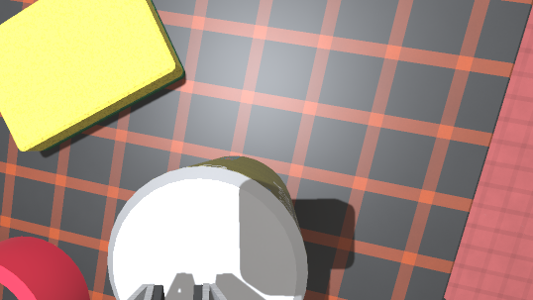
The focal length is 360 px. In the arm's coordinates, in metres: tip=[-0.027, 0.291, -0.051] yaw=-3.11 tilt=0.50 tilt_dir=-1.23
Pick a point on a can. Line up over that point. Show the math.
Can: at (213, 246)
Where the gripper would land: (199, 260)
Gap right in the picture ≈ 0.005 m
Gap up in the picture ≈ 0.005 m
Picture right, in the arm's axes = (cos(yaw), sin(yaw)) = (cos(-3.11), sin(-3.11)) = (-1.000, -0.032)
Picture up, in the arm's axes = (-sin(yaw), cos(yaw)) = (0.032, -1.000)
Move = gap right × picture right + gap up × picture up = 0.005 × (-1.000, -0.032) + 0.005 × (0.032, -1.000) = (-0.005, -0.005) m
Target = tip + move = (-0.027, 0.291) + (-0.005, -0.005) = (-0.032, 0.286) m
Length of the move = √((-0.005)² + (-0.005)²) = 0.007 m
Already lined up (within 0.02 m)? 0.007 < 0.02, so yes
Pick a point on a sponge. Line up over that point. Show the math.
Sponge: at (77, 55)
Where the gripper would land: (199, 260)
Gap right in the picture ≈ -0.089 m
Gap up in the picture ≈ 0.092 m
Picture right, in the arm's axes = (cos(yaw), sin(yaw)) = (cos(-3.11), sin(-3.11)) = (-1.000, -0.032)
Picture up, in the arm's axes = (-sin(yaw), cos(yaw)) = (0.032, -1.000)
Move = gap right × picture right + gap up × picture up = -0.089 × (-1.000, -0.032) + 0.092 × (0.032, -1.000) = (0.092, -0.089) m
Target = tip + move = (-0.027, 0.291) + (0.092, -0.089) = (0.065, 0.202) m
Length of the move = √(0.092² + (-0.089)²) = 0.128 m
Already lined up (within 0.02 m)? 0.128 ≥ 0.02, so no
